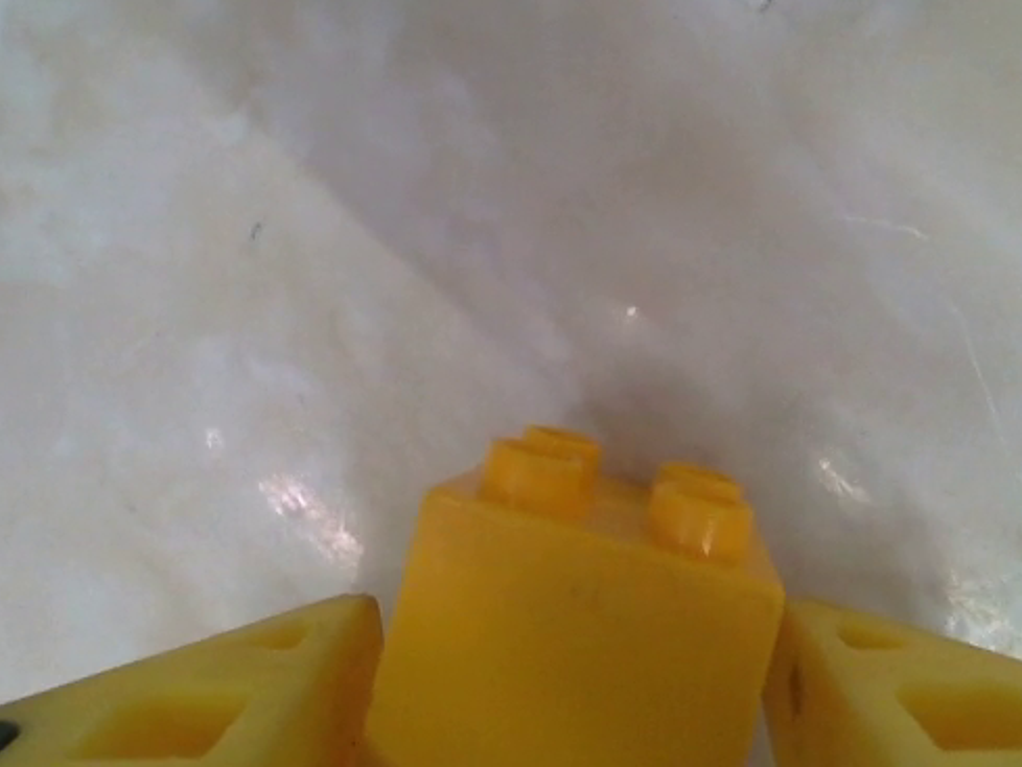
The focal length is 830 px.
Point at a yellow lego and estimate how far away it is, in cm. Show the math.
Position in the image: (584, 628)
Edges: (395, 607), (760, 691)
Apparent size = √((760 - 395)² + (691 - 607)²) = 375 px
Real size ≈ 3.3 cm
Depth = focal length × real size / apparent size = 830 × 3.3 / 375 = 7.3 cm
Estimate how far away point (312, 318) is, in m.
0.10
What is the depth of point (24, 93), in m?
0.11
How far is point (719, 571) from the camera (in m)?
0.07
